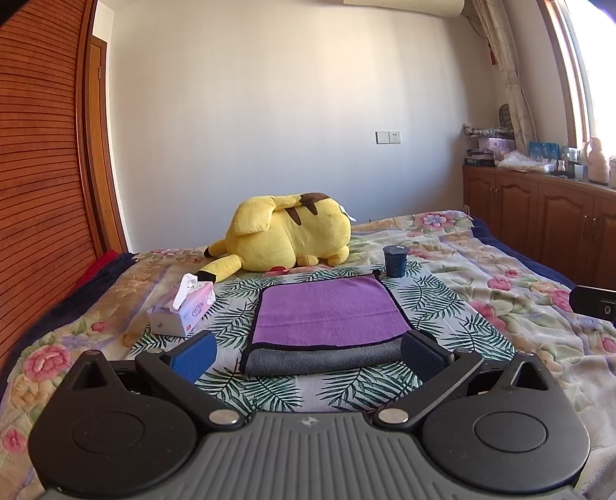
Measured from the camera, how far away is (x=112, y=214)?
5.319ft

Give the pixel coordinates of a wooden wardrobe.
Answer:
(39, 173)

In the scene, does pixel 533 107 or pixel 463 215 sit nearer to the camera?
pixel 463 215

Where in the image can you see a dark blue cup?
(395, 262)

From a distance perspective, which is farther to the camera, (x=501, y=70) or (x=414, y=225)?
(x=501, y=70)

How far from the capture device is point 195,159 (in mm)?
1697

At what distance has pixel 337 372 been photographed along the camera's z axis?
0.401 meters

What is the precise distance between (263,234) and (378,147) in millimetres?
1307

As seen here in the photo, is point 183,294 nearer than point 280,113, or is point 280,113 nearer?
point 183,294

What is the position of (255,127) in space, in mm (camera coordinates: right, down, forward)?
(-361, -898, 1663)

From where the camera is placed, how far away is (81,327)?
20.01 inches

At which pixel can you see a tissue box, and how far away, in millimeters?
(181,312), 500 millimeters

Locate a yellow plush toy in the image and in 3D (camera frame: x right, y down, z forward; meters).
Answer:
(289, 235), at (-0.068, -0.094, 0.852)

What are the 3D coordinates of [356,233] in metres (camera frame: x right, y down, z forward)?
(0.176, -0.131, 1.123)

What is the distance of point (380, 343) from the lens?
44.3 cm

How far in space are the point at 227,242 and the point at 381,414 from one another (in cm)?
84.3

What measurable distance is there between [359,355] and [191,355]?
342 millimetres

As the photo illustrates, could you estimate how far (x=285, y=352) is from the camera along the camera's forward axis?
422 millimetres

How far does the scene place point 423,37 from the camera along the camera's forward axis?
1.453m

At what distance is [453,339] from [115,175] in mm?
2202

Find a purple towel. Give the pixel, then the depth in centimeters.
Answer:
(327, 312), 56.1 centimeters

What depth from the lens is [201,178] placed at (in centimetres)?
174.9

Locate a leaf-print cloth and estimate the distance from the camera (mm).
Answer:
[435, 304], 549 mm
